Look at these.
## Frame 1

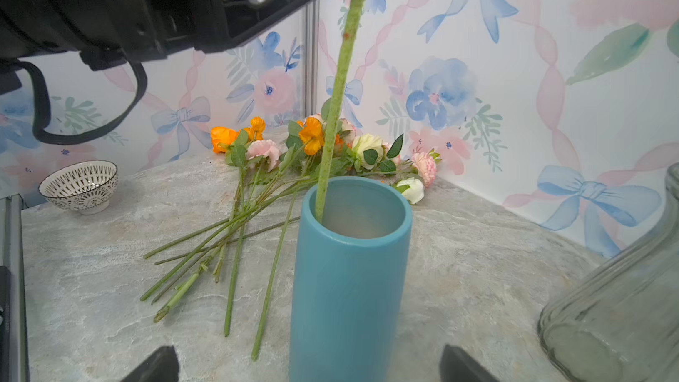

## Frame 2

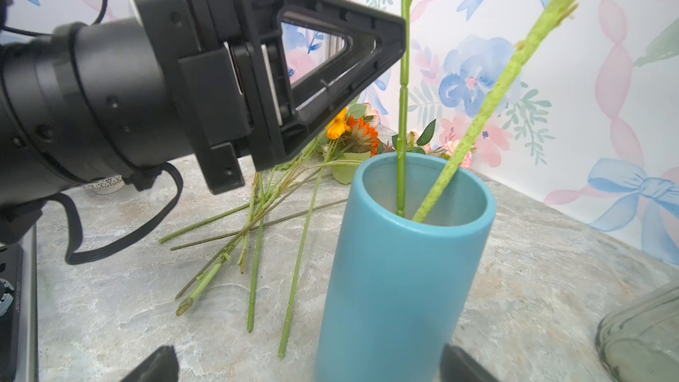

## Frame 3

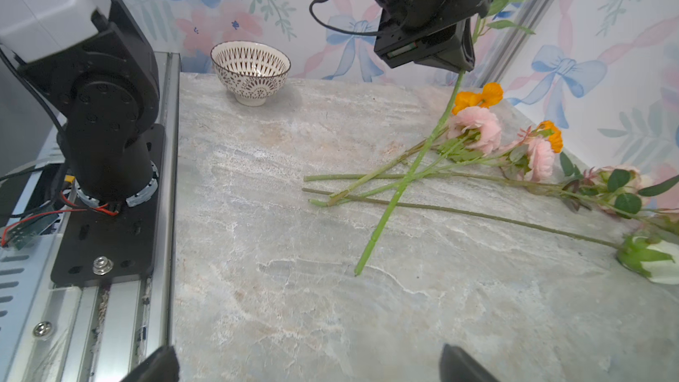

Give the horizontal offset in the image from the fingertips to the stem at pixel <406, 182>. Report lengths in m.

0.134 metres right

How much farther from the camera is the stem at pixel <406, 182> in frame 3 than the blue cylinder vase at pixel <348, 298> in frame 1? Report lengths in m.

0.201 metres

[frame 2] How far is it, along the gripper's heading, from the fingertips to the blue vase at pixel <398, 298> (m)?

0.044 metres

